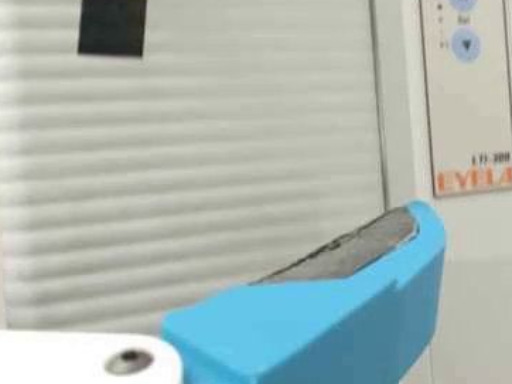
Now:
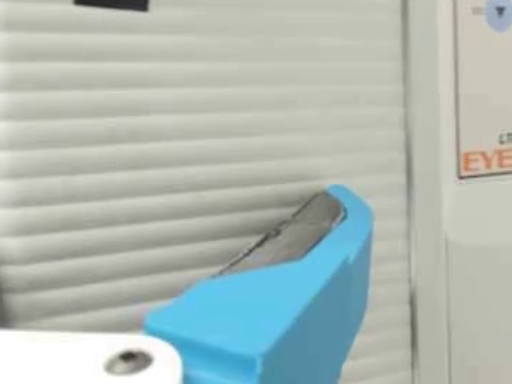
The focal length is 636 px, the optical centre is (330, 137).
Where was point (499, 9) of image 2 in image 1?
[466, 42]
